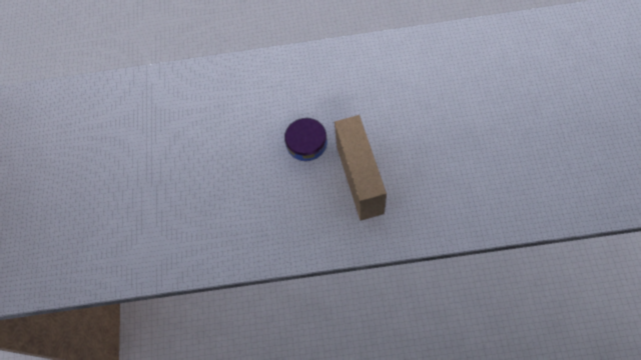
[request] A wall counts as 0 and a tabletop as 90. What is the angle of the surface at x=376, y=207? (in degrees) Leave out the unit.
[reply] 0
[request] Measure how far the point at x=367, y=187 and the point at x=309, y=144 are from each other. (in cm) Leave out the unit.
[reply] 18.0
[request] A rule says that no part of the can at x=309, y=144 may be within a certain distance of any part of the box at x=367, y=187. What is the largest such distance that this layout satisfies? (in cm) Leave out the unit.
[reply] 1.9
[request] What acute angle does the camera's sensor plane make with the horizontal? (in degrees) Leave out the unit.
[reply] 23
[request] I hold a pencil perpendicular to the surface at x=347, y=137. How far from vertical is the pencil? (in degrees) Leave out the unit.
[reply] 0
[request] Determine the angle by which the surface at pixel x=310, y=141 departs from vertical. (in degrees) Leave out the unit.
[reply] 90
